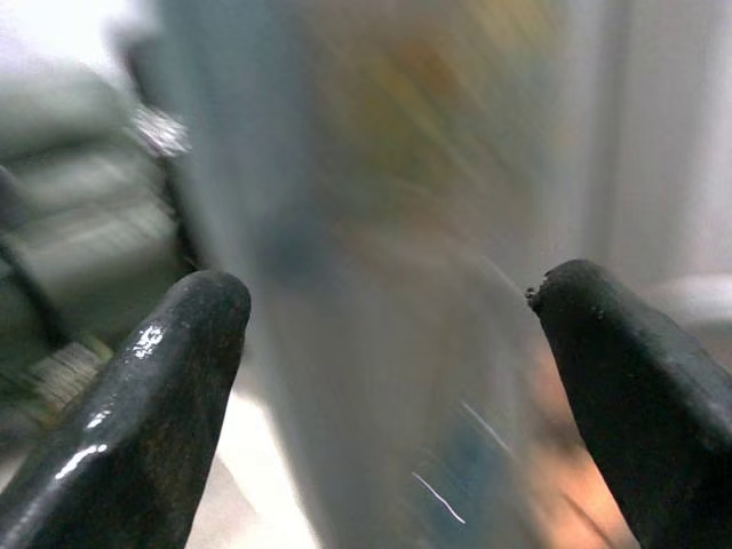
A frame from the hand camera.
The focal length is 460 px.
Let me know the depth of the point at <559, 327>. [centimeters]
9.3cm.
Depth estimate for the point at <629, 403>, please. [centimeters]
7.1cm.
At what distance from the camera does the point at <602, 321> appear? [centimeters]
7.8cm.
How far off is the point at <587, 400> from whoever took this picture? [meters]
0.082m.
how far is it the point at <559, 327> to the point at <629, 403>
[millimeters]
23mm.
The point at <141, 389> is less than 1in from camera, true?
No.
